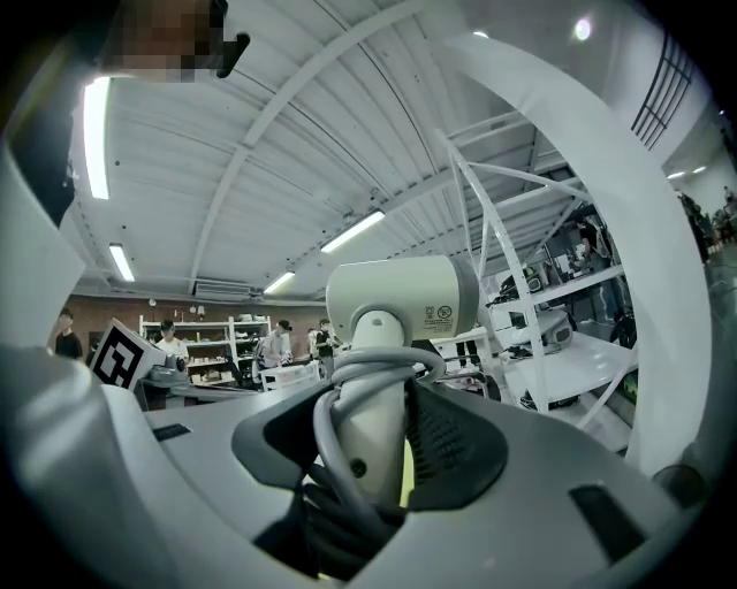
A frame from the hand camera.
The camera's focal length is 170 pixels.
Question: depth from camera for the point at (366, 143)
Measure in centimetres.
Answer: 153 centimeters

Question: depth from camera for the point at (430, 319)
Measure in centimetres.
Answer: 12 centimeters

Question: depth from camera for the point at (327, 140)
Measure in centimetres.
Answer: 141 centimeters

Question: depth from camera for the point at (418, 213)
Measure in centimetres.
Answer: 297 centimeters

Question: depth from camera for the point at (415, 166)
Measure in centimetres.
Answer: 193 centimeters

